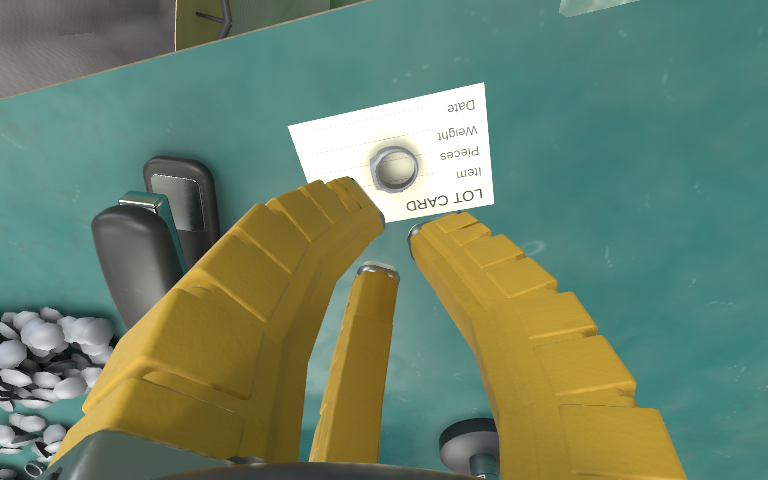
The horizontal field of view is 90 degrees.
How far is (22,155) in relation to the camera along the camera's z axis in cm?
21.5

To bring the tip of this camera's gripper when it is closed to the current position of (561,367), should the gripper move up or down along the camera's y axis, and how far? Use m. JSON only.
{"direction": "down", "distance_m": 0.021}

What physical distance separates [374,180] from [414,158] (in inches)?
0.94

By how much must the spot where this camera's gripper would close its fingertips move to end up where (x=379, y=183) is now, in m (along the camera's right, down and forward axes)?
(-0.004, -0.033, 0.068)

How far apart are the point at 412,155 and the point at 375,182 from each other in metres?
0.024

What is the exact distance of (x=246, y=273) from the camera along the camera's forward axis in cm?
6.4

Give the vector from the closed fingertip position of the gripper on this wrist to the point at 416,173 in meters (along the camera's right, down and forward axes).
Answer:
(0.015, -0.038, 0.069)

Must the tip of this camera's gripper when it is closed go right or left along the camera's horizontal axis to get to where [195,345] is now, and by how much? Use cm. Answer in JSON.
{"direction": "left", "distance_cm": 2.6}

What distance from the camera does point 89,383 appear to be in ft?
0.927

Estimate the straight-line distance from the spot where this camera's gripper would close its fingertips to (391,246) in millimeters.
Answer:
101

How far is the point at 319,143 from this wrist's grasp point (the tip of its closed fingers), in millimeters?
93

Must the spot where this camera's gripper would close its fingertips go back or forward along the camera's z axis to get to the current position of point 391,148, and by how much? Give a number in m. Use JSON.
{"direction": "forward", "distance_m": 0.061}

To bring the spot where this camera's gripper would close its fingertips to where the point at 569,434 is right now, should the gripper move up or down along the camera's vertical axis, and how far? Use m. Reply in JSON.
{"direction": "down", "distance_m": 0.028}

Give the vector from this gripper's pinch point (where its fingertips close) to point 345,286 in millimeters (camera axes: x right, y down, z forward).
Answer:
(-27, 28, 119)

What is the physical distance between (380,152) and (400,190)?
0.077 feet

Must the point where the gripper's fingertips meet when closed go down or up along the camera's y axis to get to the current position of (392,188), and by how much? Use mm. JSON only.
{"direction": "up", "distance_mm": 30}

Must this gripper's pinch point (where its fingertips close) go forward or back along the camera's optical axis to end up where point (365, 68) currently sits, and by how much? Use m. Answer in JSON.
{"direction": "forward", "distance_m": 0.047}

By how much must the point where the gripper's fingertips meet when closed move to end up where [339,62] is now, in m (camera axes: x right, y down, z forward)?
(-0.023, -0.087, 0.046)

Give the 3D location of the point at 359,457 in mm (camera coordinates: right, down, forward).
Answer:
(-6, 54, 96)

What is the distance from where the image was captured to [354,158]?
20.7 centimetres
